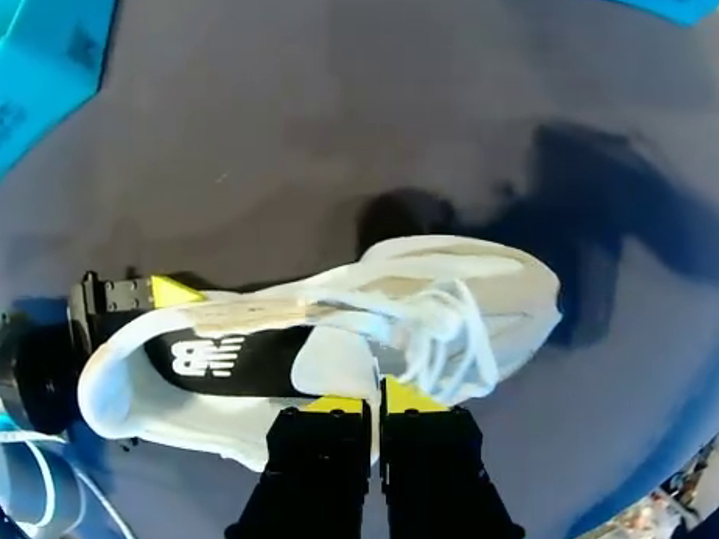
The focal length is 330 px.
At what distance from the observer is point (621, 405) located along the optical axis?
0.225m

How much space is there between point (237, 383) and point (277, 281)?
77 millimetres

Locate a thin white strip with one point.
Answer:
(374, 407)

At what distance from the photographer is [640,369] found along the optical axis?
8.72 inches

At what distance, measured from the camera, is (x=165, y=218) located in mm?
225

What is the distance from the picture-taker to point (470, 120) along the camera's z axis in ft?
0.694

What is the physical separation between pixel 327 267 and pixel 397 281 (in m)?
0.087

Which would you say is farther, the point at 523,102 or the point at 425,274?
the point at 523,102

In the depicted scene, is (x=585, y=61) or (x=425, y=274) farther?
(x=585, y=61)

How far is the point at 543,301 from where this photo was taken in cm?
14.8

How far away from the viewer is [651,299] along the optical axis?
21.6 cm

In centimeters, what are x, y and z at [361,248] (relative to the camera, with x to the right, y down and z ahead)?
(0.2, -1.4, 22.2)

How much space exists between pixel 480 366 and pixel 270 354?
0.123m

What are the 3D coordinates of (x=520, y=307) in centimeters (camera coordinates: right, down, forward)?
(7.8, 1.9, 14.5)

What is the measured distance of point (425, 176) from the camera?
8.52 inches

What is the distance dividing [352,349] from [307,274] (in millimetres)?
115

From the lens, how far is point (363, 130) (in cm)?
21.5

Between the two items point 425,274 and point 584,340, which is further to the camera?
point 584,340
